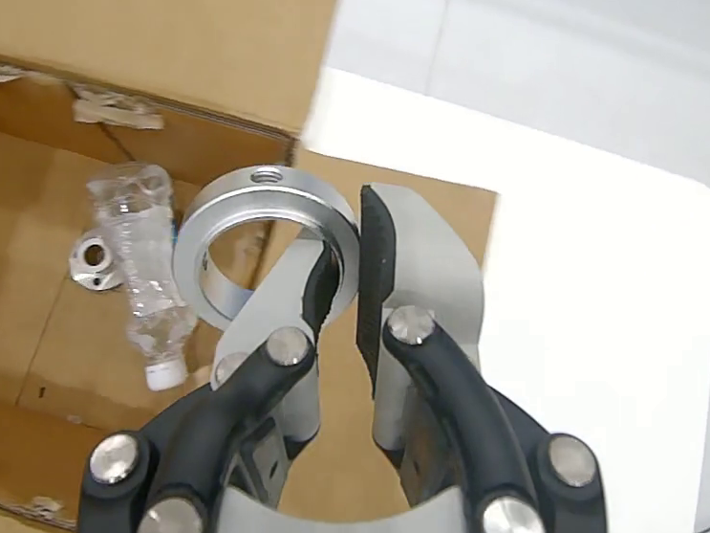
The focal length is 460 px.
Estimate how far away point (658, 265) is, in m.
0.45
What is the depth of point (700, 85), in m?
1.27
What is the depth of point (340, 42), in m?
1.17
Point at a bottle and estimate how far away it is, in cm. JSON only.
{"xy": [141, 265], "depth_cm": 37.0}
